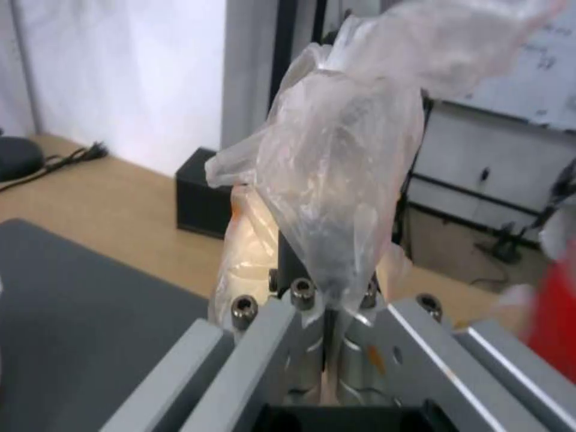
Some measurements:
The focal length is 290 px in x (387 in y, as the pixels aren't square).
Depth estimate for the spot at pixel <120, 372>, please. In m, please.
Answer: 0.384 m.
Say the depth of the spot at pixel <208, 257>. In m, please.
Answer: 0.569 m.
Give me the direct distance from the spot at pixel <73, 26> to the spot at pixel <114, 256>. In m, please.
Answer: 0.470 m.
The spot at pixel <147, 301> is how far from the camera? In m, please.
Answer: 0.470 m.
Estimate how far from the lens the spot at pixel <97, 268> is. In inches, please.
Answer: 19.5 in.
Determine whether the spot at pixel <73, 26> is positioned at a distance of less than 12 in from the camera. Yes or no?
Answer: No.
